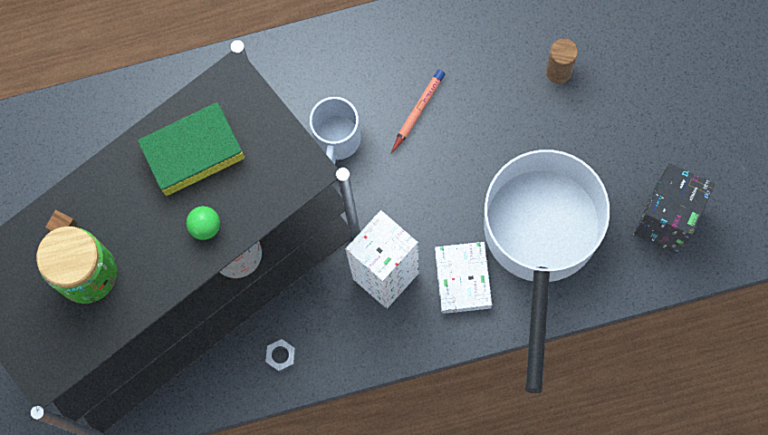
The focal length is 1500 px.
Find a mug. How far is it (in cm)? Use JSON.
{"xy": [335, 127], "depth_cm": 217.3}
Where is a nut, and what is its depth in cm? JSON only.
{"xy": [275, 347], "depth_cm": 208.6}
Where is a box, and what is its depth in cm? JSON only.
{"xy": [383, 259], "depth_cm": 191.5}
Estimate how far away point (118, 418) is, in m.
2.084
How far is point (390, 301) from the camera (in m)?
2.093
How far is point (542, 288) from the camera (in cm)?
201.4
